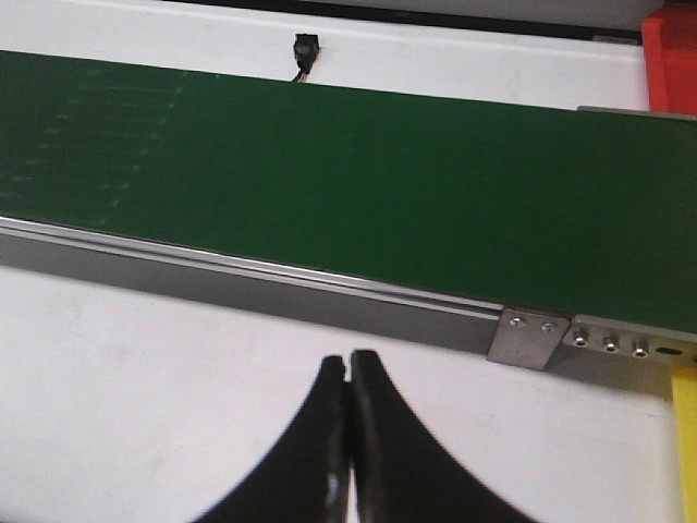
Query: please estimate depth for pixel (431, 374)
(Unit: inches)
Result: 12.8 in
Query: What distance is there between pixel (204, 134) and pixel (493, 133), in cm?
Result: 18.7 cm
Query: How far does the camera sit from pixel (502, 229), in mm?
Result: 297 mm
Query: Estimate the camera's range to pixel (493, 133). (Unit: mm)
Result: 334 mm
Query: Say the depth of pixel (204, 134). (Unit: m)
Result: 0.354 m
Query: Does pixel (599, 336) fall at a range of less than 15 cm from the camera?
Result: Nope
